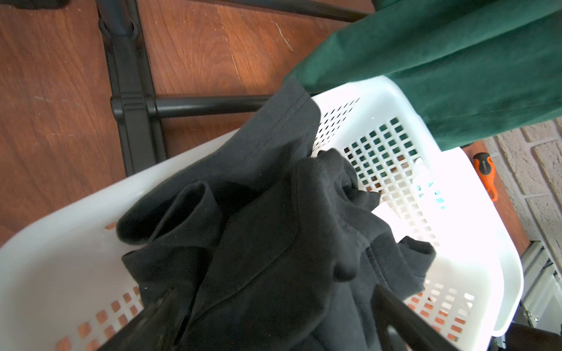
Which is closer: the spot at column 462, row 271, the spot at column 56, row 148?
spot at column 56, row 148
Please report the distance between the lens and the spot at column 169, row 187. Report lengths in cm. Just the number.
11.3
Tell me the distance between the spot at column 462, row 271 and the spot at column 455, row 72. Report lengths in cm. Just the number.
20.5
